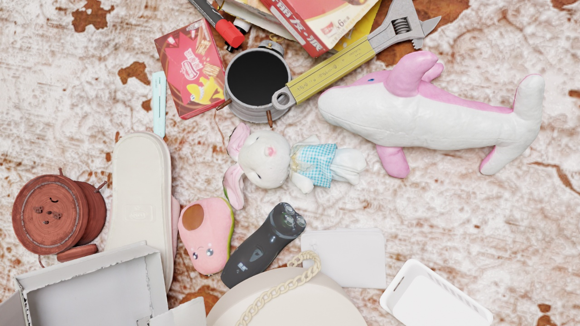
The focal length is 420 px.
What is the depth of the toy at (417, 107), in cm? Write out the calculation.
Opposite edges: (318, 109), (541, 109)
Physical span ≈ 28.8 cm
Span in the image = 541 - 318 = 223 px
Depth = focal length * physical span / span in the image = 420 * 28.8 / 223 = 54.2 cm
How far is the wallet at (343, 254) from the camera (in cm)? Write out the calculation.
Opposite edges: (300, 250), (384, 250)
Physical span ≈ 11.6 cm
Span in the image = 384 - 300 = 84 px
Depth = focal length * physical span / span in the image = 420 * 11.6 / 84 = 58.0 cm
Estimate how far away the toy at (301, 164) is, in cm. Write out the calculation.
Opposite edges: (227, 145), (364, 169)
Physical span ≈ 18.5 cm
Span in the image = sqrt((364 - 227)^2 + (169 - 145)^2) = 139 px
Depth = focal length * physical span / span in the image = 420 * 18.5 / 139 = 55.9 cm
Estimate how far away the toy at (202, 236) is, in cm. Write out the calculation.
Opposite edges: (208, 197), (207, 276)
Physical span ≈ 11.3 cm
Span in the image = sqrt((208 - 207)^2 + (276 - 197)^2) = 79 px
Depth = focal length * physical span / span in the image = 420 * 11.3 / 79 = 60.1 cm
